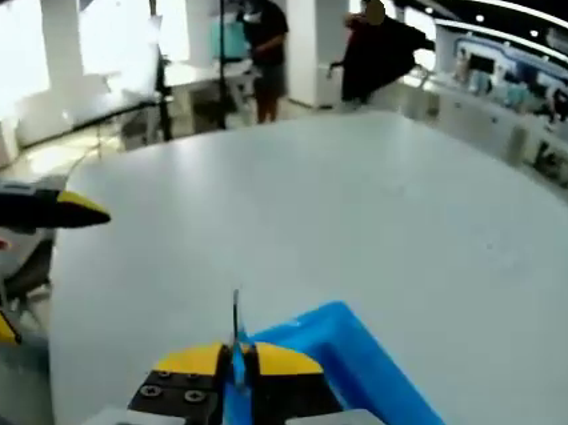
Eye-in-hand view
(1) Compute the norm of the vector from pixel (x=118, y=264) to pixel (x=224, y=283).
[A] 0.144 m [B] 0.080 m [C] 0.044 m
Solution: [A]
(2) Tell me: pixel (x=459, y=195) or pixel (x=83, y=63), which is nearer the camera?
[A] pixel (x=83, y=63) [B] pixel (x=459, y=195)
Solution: [B]
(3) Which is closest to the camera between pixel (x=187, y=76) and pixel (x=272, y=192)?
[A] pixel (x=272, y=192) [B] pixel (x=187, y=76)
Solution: [A]
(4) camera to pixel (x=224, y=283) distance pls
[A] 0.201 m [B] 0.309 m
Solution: [B]
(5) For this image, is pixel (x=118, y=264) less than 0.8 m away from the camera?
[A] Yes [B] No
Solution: [A]
